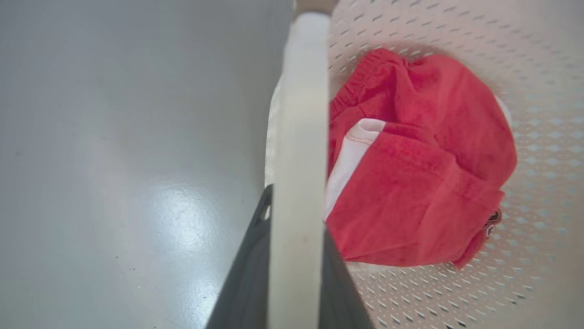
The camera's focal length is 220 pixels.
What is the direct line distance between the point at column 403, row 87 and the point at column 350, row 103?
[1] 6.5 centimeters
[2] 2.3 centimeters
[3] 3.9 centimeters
[3]
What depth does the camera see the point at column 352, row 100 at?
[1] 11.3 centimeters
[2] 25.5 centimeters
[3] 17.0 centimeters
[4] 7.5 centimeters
[3]
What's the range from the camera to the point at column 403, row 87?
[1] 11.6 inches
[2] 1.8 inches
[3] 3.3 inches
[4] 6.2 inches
[4]
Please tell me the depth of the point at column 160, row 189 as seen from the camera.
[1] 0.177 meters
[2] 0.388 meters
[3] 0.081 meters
[1]
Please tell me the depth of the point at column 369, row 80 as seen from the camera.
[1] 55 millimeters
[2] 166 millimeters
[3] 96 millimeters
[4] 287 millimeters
[2]
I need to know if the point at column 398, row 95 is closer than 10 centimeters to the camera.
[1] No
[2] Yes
[1]
